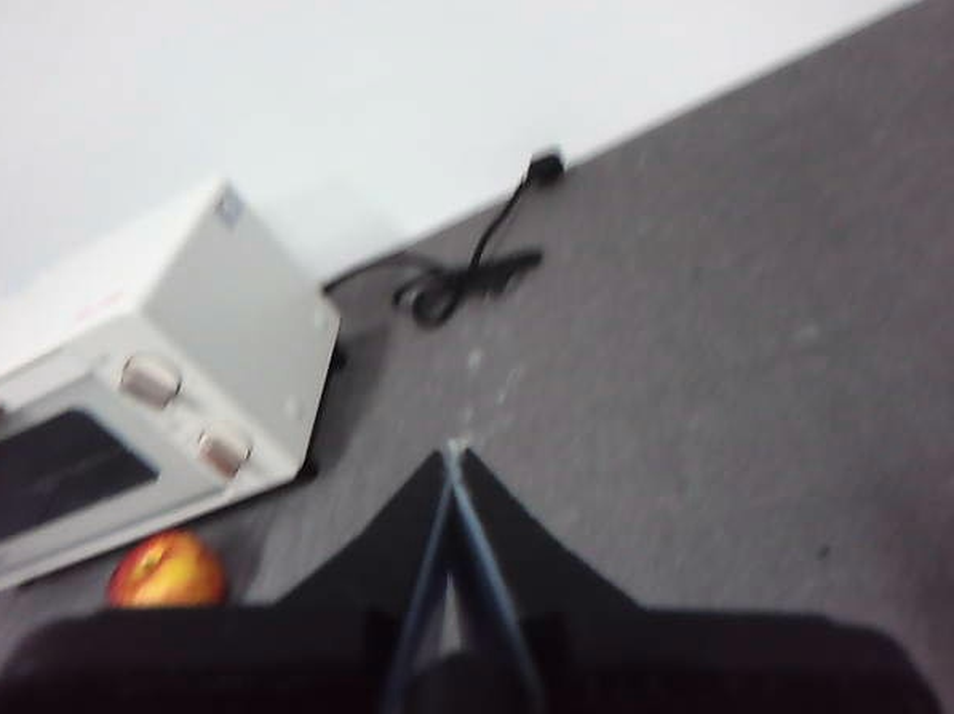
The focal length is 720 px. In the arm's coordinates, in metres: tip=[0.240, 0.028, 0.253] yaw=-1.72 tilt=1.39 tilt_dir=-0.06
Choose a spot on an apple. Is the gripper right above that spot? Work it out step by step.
Apple: pixel (168, 572)
Going straight down, the gripper lands: below the picture
Gap right in the picture ≈ -0.301 m
Gap up in the picture ≈ 0.215 m
Picture right, in the arm's axes = (cos(yaw), sin(yaw)) = (cos(-1.72), sin(-1.72)) = (-0.149, -0.989)
Picture up, in the arm's axes = (-sin(yaw), cos(yaw)) = (0.989, -0.149)
Move = gap right × picture right + gap up × picture up = -0.301 × (-0.149, -0.989) + 0.215 × (0.989, -0.149) = (0.257, 0.266) m
Target = tip + move = (0.240, 0.028) + (0.257, 0.266) = (0.497, 0.294) m
Length of the move = √(0.257² + 0.266²) = 0.370 m
Lined up (within 0.02 m)? 0.370 ≥ 0.02, so no
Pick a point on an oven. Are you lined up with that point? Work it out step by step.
Oven: pixel (125, 387)
Going straight down, the gripper lands: below the picture
Gap right in the picture ≈ -0.278 m
Gap up in the picture ≈ 0.277 m
Picture right, in the arm's axes = (cos(yaw), sin(yaw)) = (cos(-1.72), sin(-1.72)) = (-0.149, -0.989)
Picture up, in the arm's axes = (-sin(yaw), cos(yaw)) = (0.989, -0.149)
Move = gap right × picture right + gap up × picture up = -0.278 × (-0.149, -0.989) + 0.277 × (0.989, -0.149) = (0.315, 0.234) m
Target = tip + move = (0.240, 0.028) + (0.315, 0.234) = (0.555, 0.262) m
Length of the move = √(0.315² + 0.234²) = 0.392 m
Lined up (within 0.02 m)? 0.392 ≥ 0.02, so no
